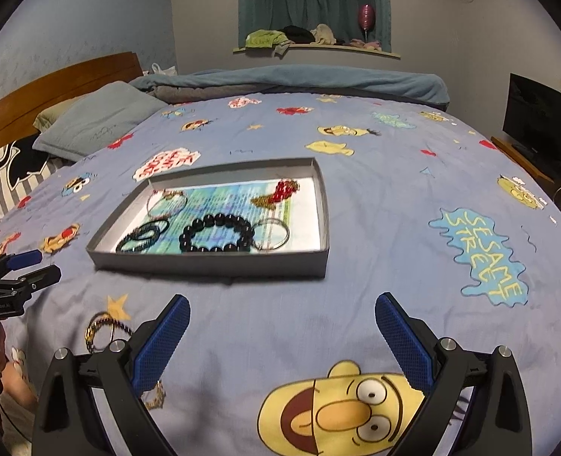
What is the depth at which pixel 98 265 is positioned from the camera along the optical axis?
0.23 metres

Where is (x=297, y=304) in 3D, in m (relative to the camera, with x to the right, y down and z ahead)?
(0.014, 0.063, 0.185)

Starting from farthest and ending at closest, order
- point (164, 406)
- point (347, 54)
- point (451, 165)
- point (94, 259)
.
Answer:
point (347, 54) → point (451, 165) → point (94, 259) → point (164, 406)

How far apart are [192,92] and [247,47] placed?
4.030 feet

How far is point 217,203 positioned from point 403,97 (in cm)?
109.4

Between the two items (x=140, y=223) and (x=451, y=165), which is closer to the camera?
(x=140, y=223)

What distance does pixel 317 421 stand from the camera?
11.5 cm

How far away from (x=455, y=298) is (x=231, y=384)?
0.699 ft

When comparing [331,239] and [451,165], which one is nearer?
[331,239]

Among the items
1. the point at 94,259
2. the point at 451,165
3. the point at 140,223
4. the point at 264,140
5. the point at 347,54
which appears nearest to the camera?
the point at 94,259

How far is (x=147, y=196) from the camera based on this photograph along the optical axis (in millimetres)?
357

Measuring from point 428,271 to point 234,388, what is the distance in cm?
20.7

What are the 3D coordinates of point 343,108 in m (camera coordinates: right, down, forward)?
(0.229, -0.437, 0.742)

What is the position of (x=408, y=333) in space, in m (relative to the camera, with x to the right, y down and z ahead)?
(0.051, 0.041, 0.074)

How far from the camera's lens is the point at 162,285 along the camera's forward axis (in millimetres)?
212

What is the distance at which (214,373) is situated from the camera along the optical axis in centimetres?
14.6

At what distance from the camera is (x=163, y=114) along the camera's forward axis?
849 millimetres

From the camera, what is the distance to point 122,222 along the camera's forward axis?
296 millimetres

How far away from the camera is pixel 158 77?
106.4cm

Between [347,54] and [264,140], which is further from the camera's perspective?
[347,54]

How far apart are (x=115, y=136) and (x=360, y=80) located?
44.63 inches

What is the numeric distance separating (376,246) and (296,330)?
0.12 m

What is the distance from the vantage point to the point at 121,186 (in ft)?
1.34
